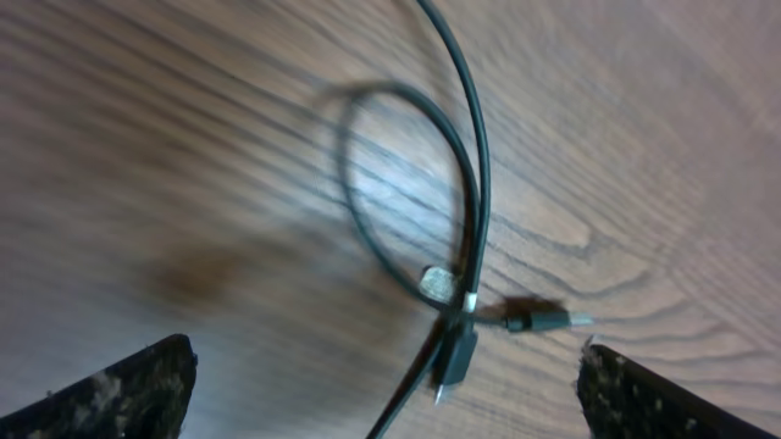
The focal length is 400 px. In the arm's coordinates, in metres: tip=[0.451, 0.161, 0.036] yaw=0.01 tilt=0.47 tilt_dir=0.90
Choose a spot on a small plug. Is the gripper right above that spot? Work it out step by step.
Small plug: at (459, 342)
Spot straight below the gripper: (353, 311)
Error right in the image ≈ 0.038 m
Error up in the image ≈ -0.013 m
Image right, in the arm's axes = (cos(yaw), sin(yaw)) = (cos(0.01), sin(0.01)) = (1.000, 0.010)
Image up, in the arm's axes = (-sin(yaw), cos(yaw)) = (-0.010, 1.000)
Move = error right × image right + error up × image up = 0.038 × (1.000, 0.010) + (-0.013) × (-0.010, 1.000) = (0.038, -0.013) m
Target = tip + move = (0.451, 0.161) + (0.038, -0.013) = (0.489, 0.148) m
Length of the move = √(0.038² + (-0.013)²) = 0.040 m
Lined up (within 0.02 m)? 0.040 ≥ 0.02, so no
